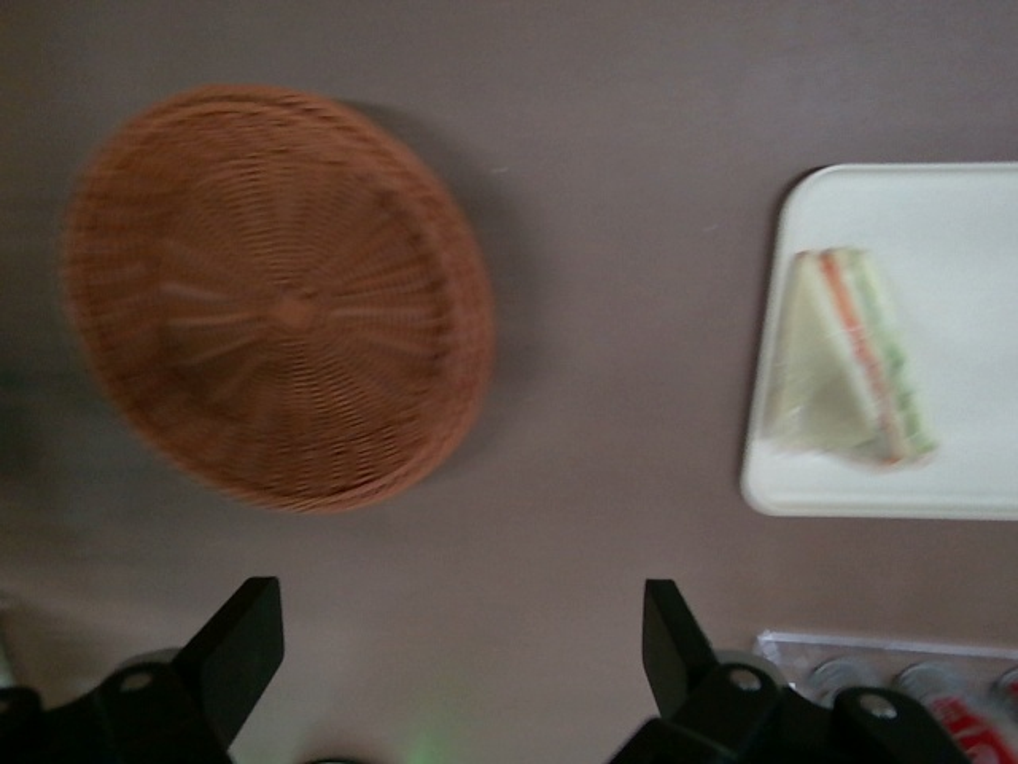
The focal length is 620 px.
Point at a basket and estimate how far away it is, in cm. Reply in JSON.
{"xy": [279, 295], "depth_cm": 45.0}
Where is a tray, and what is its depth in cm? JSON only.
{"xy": [955, 494], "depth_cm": 48.8}
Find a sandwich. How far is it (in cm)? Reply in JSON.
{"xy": [843, 357], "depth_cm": 44.8}
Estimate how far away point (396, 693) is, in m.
0.62
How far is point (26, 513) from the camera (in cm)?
55.9
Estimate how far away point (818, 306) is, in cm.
43.6
